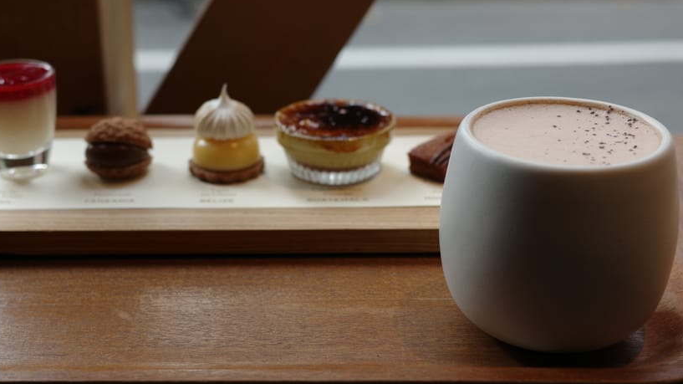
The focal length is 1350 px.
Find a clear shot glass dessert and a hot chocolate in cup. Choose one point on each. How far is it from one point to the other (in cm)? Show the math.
Clear shot glass dessert: at (16, 114), depth ≈ 62.0 cm
Hot chocolate in cup: at (560, 222), depth ≈ 46.4 cm
Difference across the image ≈ 22.5 cm
Depth difference = 62.0 - 46.4 = 15.6 cm
Distance = √(difference across the image² + depth difference²) = √(22.5² + 15.6²) = 27.4 cm
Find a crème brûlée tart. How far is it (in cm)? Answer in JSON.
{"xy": [333, 140], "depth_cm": 60.0}
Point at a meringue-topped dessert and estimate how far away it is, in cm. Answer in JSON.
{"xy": [225, 142], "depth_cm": 61.7}
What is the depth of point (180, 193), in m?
0.610
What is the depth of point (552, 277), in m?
0.472
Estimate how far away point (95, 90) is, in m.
0.741
